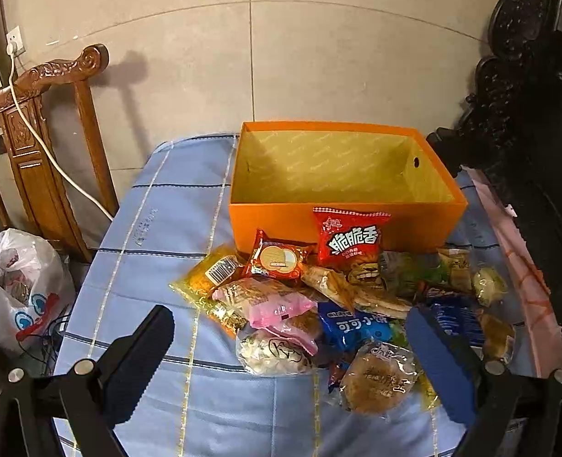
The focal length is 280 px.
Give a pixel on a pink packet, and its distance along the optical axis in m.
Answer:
[270, 301], 0.288 m

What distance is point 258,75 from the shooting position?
51.0 cm

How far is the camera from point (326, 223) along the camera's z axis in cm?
33.0

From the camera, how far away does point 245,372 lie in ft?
1.00

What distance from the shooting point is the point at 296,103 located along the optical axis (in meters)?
0.55

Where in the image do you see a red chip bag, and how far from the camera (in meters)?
(350, 237), 0.329 meters

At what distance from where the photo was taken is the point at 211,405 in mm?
274

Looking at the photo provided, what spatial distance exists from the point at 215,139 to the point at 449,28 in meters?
0.58

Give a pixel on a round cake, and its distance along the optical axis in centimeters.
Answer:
(378, 379), 25.7 centimeters

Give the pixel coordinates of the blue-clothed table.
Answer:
[165, 249]

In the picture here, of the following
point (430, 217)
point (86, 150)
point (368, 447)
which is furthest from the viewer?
point (86, 150)

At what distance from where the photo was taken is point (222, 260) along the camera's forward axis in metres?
0.36

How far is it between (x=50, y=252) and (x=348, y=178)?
73.6cm

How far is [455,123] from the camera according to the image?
533 millimetres

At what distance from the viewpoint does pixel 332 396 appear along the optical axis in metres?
0.28

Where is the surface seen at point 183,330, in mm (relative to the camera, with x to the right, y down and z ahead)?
(-129, 134, 336)

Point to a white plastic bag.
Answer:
[14,285]

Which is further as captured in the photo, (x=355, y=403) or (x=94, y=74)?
(x=94, y=74)

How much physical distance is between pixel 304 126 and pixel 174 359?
42.5 centimetres

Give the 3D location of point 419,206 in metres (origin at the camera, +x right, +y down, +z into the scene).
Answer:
(0.179, -0.029, 0.332)

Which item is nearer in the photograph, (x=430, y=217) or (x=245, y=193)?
(x=430, y=217)

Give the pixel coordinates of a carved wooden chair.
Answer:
(37, 143)

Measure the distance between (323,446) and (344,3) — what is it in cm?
67.3
